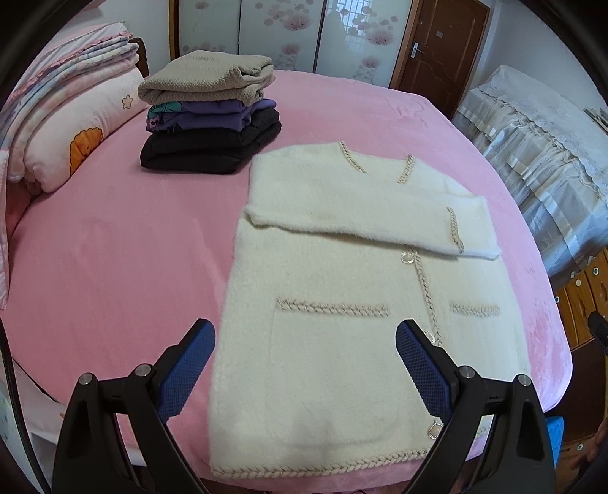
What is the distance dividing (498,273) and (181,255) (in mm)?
603

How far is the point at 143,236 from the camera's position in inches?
13.19

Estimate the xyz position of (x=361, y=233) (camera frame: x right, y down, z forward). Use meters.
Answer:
(0.094, -0.036, 0.364)

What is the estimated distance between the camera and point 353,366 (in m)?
0.258

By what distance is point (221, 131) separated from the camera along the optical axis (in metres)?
0.411

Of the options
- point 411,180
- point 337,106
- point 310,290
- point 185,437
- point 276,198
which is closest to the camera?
point 185,437

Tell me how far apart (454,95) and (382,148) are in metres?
2.870

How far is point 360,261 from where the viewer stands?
0.347 metres

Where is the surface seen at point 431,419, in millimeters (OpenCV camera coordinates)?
(171, 217, 218)

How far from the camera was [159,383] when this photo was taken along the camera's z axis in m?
0.060

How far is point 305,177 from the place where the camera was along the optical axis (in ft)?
1.443

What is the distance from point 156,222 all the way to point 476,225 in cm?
66.6

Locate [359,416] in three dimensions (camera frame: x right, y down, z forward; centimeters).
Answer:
(6.6, 18.8, 22.1)

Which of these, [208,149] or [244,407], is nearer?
[244,407]

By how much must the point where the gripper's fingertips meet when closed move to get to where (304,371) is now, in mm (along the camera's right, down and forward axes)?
(1, 100, 121)

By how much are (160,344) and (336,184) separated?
0.404 metres

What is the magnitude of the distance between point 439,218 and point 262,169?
1.235ft

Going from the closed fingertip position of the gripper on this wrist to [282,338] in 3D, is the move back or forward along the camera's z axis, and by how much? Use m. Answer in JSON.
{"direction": "forward", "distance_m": 0.141}

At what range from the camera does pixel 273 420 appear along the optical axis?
215mm

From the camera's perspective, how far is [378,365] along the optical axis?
260 mm

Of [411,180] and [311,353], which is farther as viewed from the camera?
[411,180]

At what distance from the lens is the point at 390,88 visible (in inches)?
66.27

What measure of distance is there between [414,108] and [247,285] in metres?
1.192

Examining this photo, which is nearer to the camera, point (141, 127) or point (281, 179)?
point (281, 179)

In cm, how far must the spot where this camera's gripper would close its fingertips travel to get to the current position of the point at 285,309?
16.7

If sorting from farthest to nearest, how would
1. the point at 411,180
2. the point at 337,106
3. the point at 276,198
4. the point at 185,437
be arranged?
the point at 337,106
the point at 411,180
the point at 276,198
the point at 185,437

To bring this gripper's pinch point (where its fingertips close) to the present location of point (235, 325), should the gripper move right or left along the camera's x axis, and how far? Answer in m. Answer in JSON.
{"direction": "left", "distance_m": 0.083}
